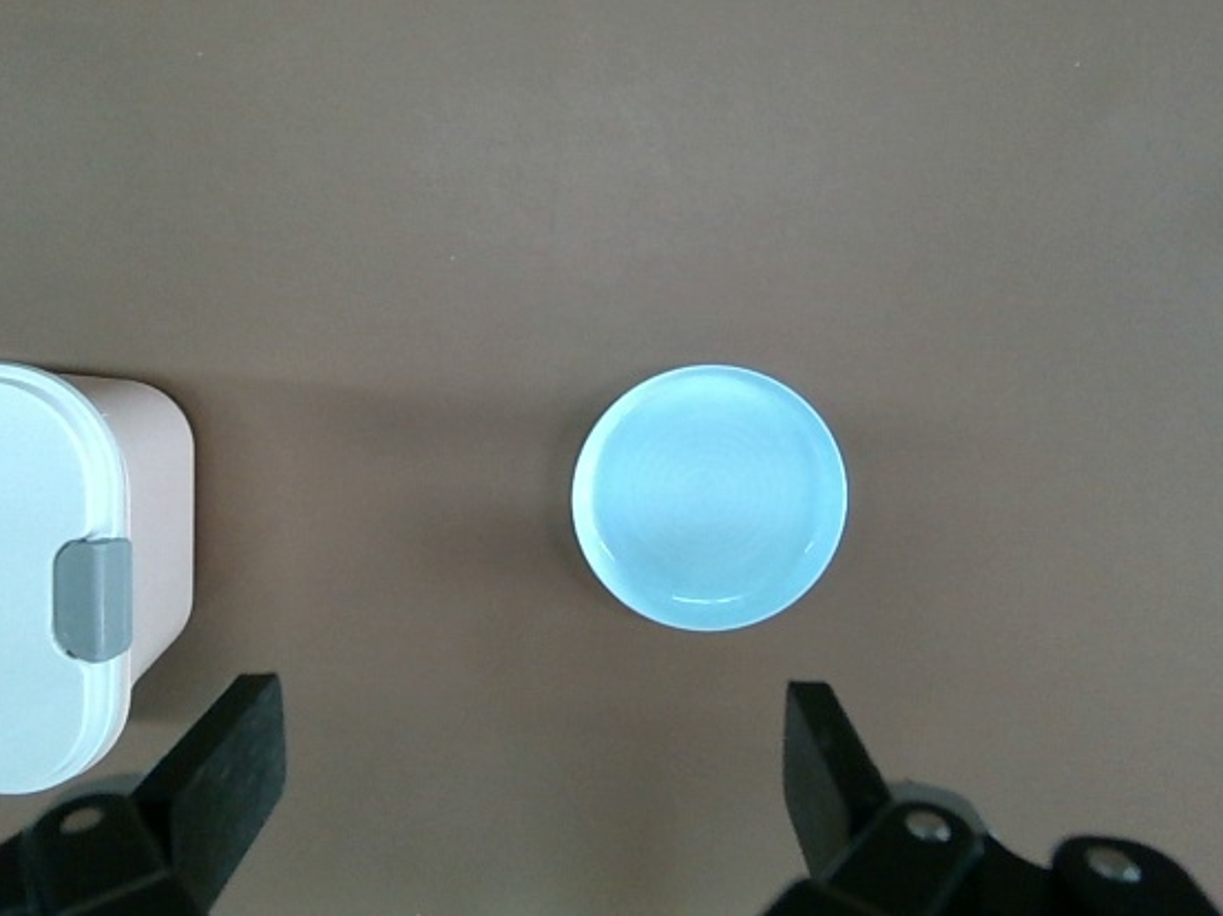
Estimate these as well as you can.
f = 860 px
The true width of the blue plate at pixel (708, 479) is 182 mm.
